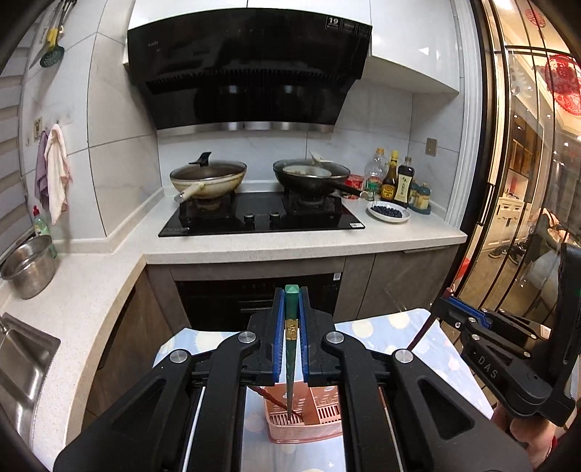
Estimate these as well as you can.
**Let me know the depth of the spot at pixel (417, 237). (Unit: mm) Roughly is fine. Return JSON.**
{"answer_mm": 771}

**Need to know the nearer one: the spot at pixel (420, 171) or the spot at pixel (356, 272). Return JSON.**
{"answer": "spot at pixel (356, 272)"}

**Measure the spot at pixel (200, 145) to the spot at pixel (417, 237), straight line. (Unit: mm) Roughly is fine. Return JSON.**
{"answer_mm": 1086}

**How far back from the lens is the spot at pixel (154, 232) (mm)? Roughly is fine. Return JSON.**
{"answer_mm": 719}

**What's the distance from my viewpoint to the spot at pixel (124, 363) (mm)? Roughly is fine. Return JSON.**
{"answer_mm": 390}

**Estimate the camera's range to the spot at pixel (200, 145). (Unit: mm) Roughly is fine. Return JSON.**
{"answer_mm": 1008}

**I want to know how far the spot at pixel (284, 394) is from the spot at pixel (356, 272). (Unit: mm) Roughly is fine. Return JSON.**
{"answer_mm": 611}

